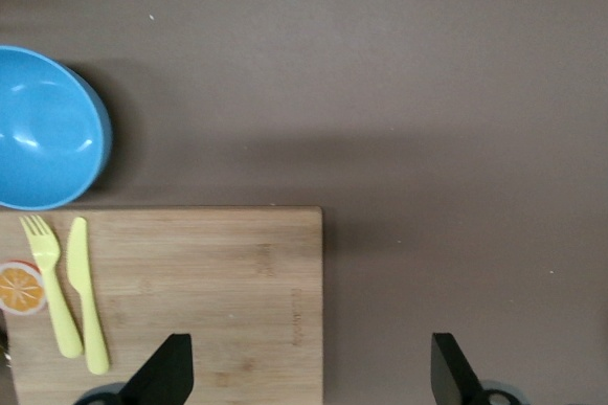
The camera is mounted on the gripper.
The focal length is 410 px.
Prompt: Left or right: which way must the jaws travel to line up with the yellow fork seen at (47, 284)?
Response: Left.

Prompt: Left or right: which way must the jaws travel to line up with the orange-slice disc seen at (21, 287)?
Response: Left.

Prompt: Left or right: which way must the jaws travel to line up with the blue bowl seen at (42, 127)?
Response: Left.

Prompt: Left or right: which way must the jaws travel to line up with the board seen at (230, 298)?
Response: Left.

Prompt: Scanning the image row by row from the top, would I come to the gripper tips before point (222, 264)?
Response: No.

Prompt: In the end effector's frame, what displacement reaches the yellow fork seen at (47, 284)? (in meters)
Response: Left by 0.276 meters, down by 0.052 meters, forward by 0.226 meters.

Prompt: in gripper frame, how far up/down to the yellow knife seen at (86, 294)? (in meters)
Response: Down by 0.065 meters.

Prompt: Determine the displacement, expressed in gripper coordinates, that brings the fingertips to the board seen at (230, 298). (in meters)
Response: Left by 0.101 meters, down by 0.073 meters, forward by 0.248 meters.

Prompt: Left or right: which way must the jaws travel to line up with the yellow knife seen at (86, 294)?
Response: Left.

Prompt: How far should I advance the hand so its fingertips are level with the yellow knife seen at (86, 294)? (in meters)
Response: 0.235 meters.

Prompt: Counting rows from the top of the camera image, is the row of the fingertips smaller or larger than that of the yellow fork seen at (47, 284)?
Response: Larger.

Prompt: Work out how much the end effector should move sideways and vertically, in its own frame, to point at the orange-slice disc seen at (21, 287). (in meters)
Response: Left by 0.304 meters, down by 0.056 meters.

